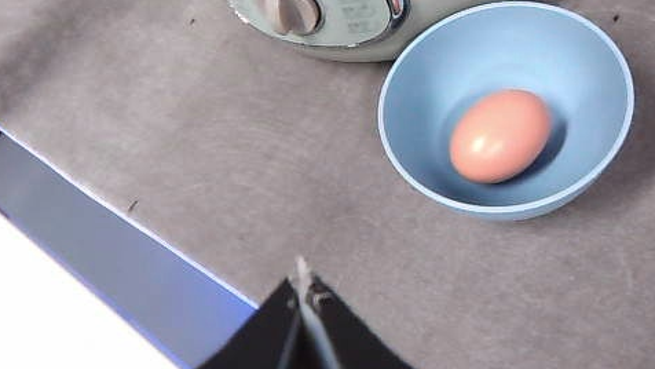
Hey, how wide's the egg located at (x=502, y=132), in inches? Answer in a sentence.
To fit around the egg located at (x=502, y=132), the fingers should spread 2 inches.
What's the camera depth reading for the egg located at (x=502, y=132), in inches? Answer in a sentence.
The distance from the camera to the egg located at (x=502, y=132) is 13 inches.
